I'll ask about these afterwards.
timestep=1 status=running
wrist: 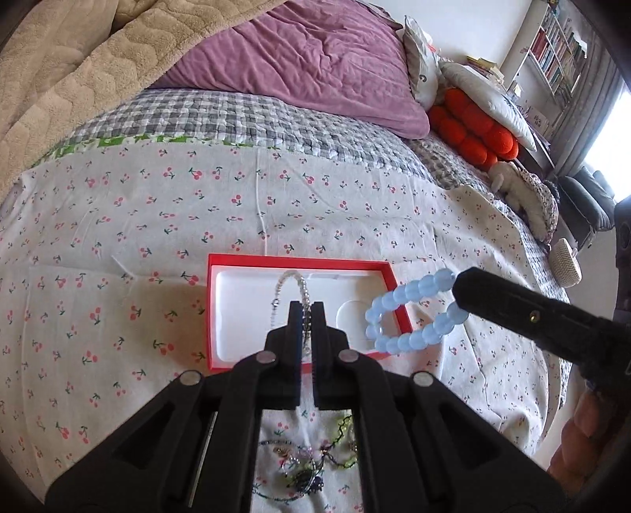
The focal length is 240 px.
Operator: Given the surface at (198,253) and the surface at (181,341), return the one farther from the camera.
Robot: the surface at (198,253)
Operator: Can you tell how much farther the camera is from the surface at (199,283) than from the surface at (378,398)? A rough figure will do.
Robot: about 6 inches
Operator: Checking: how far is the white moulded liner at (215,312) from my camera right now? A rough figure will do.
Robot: about 7 inches
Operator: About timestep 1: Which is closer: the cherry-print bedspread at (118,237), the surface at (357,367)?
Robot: the surface at (357,367)
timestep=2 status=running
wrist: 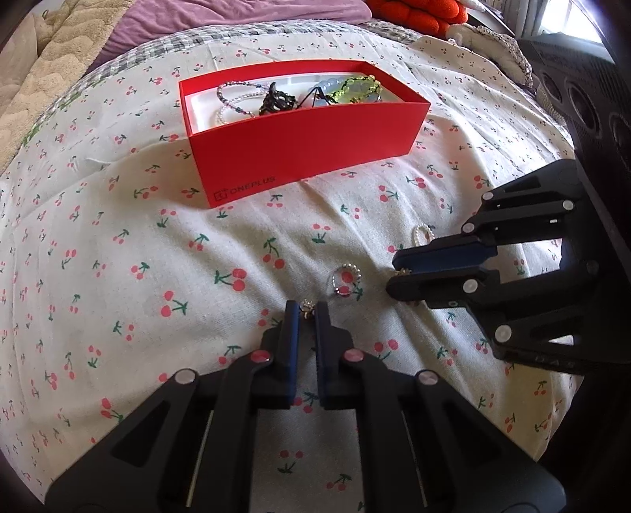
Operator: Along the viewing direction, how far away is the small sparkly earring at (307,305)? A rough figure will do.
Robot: about 5 inches
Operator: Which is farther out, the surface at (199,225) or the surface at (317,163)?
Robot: the surface at (317,163)
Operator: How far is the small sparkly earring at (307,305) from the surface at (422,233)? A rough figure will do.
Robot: about 4 inches
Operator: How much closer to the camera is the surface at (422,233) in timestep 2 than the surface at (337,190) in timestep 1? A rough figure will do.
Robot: 8 inches
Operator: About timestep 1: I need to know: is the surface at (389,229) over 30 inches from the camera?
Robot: no
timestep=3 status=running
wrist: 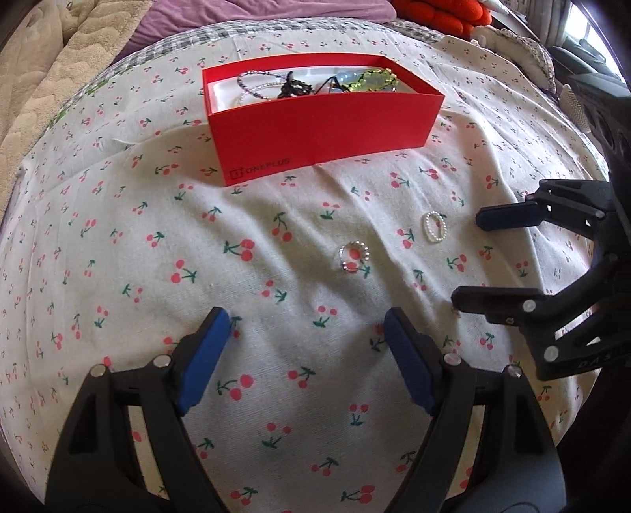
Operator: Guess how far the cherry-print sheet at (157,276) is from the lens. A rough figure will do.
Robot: about 5 inches
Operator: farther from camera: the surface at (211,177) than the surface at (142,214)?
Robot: yes
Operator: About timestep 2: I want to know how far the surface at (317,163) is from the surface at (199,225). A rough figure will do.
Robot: about 3 inches
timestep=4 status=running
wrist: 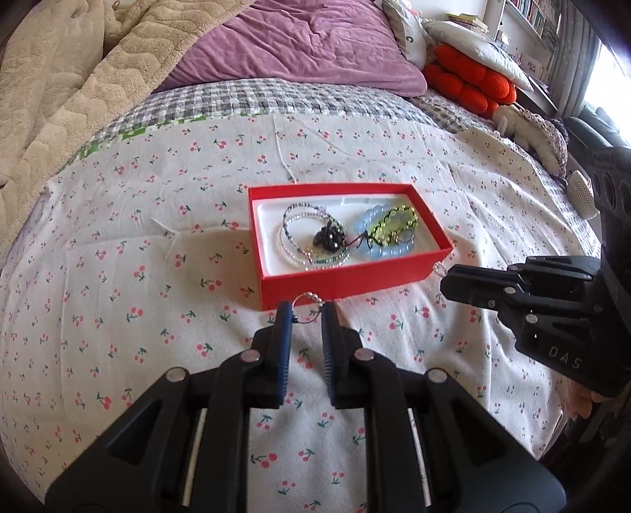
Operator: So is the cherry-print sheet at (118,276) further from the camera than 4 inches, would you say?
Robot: yes
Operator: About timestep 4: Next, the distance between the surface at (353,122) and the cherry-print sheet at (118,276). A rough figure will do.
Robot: about 16 inches
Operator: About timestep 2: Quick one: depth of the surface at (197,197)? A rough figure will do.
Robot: about 6 inches
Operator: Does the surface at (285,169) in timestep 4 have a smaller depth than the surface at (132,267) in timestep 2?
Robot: no
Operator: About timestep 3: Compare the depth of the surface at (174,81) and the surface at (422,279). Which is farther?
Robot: the surface at (174,81)
